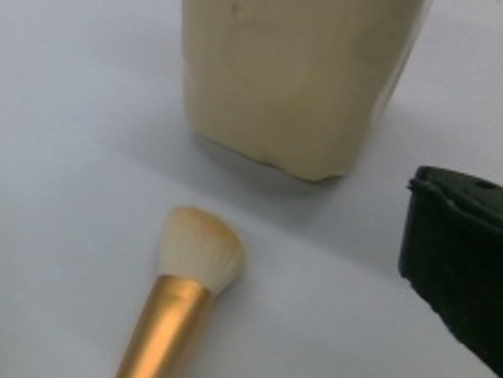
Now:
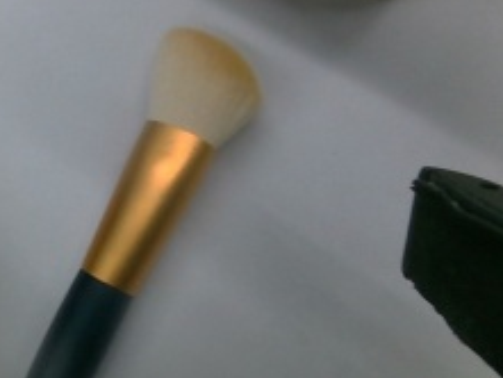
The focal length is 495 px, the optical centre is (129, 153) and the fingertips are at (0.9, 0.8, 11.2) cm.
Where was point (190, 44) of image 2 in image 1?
[188, 216]
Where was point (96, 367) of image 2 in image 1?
out of view
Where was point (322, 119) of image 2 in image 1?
[296, 276]
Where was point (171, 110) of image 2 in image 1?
[177, 265]
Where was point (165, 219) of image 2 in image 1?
[180, 350]
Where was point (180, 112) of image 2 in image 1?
[185, 266]
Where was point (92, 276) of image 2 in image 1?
out of view
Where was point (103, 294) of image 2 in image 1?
out of view
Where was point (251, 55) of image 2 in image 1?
[236, 229]
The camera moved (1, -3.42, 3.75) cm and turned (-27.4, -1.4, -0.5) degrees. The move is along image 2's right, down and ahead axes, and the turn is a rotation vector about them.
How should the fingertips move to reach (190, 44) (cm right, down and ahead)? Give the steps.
Match in image 1: (188, 216)
Lens distortion: small
With the camera's turn undone = (188, 216) rotated by (27.4, 1.4, 0.5) degrees = (205, -28)
Parallax in y = -28 − 44 = -72 px
Pixels from centre = -28 − 153 = -181 px
Depth = (focal length × move down − pixels from centre × move ahead) ÷ parallax = (495 × (-3.42) − (-181) × 3.75) ÷ (-72) = (-1692.9 − (-678.75)) ÷ (-72) = -1014.15 ÷ (-72) = 14.1 cm
Right of the camera = (x − centre x) × depth ÷ focal length = (190 − 129) × 14.1 ÷ 495 = 1.7 cm
Down from the camera = (y − centre y) × depth ÷ focal length = (44 − 153) × 14.1 ÷ 495 = -3.1 cm
Offset = (right, down, depth) − fingertips = (1.7, -3.1, 14.1) − (0.9, 0.8, 11.2) = (0.8, -3.9, 2.9) cm
If I closed now, would that point be between the fingertips? no
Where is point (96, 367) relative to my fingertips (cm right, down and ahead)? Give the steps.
Match in image 1: out of view, so can't triangulate
Depth by eye ≈ 13.2 cm
Right of the camera = (x − centre x) × depth ÷ focal length = (96 − 129) × 13.2 ÷ 495 = -0.9 cm
Down from the camera = (y − centre y) × depth ÷ focal length = (367 − 153) × 13.2 ÷ 495 = 5.7 cm
Offset = (right, down, depth) − fingertips = (-0.9, 5.7, 13.2) − (0.9, 0.8, 11.2) = (-1.8, 4.9, 2.0) cm
If I closed now, would that point be between the fingertips? no
